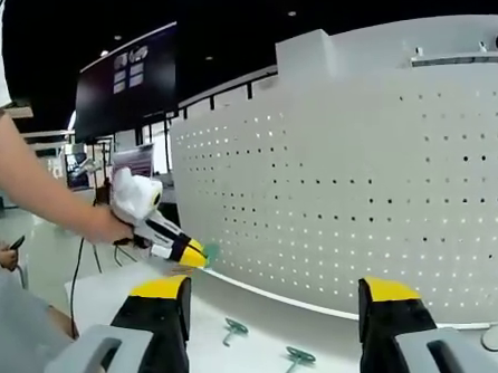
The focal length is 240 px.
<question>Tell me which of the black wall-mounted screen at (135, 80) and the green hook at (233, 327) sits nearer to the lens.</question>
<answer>green hook</answer>
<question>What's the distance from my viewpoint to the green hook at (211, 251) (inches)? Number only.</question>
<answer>14.2</answer>
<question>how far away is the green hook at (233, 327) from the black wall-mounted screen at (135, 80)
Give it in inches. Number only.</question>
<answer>31.7</answer>
